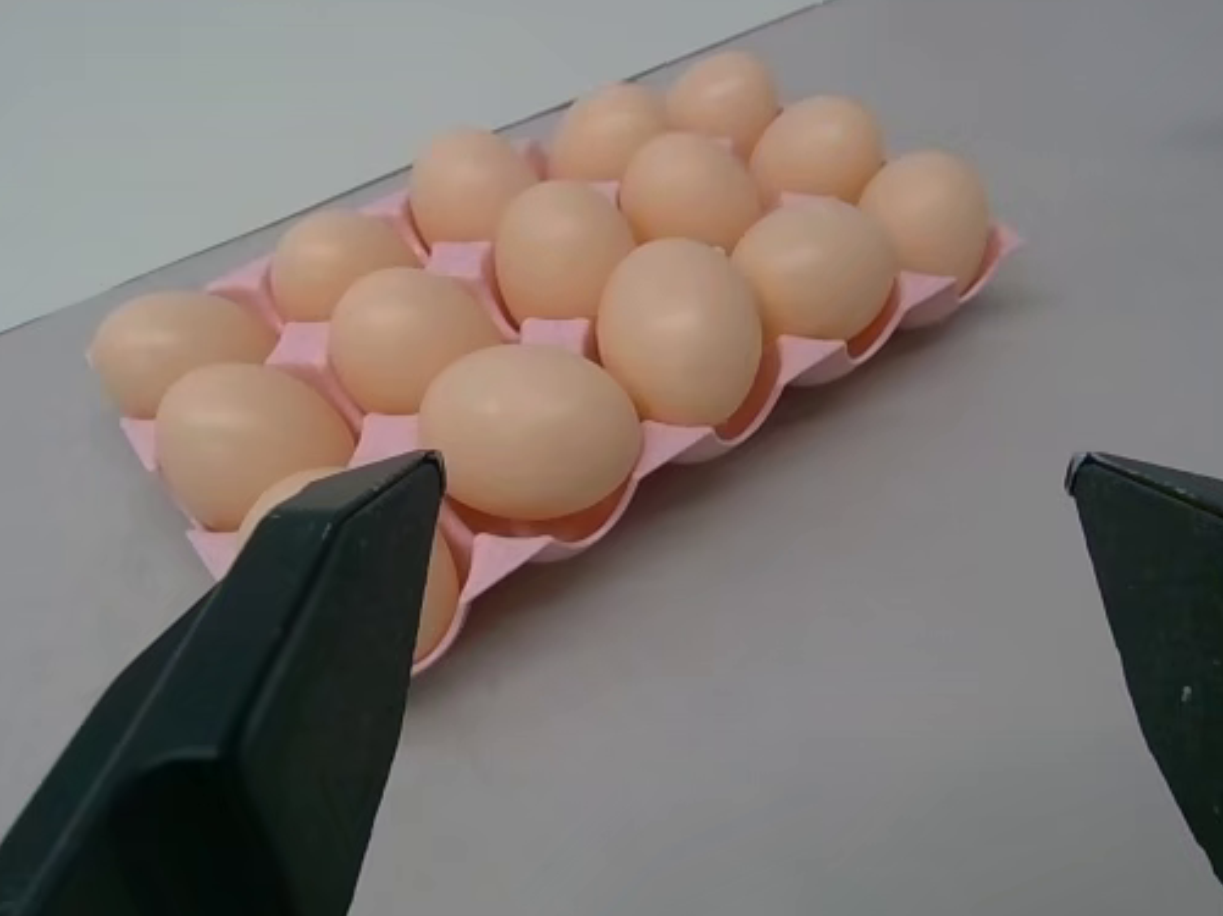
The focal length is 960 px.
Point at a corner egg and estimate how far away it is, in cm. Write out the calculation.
Position in the image: (679, 335)
Endpoints: (679, 240), (679, 423)
Span in the image = 423 - 240 = 183 px
Actual span ≈ 4.4 cm
Distance = focal length * actual span / span in the image = 960 * 4.4 / 183 = 23.1 cm
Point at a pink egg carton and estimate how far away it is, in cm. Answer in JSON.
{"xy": [489, 548], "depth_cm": 19.7}
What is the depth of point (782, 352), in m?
0.230
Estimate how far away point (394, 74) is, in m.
0.405
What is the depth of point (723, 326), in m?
0.215
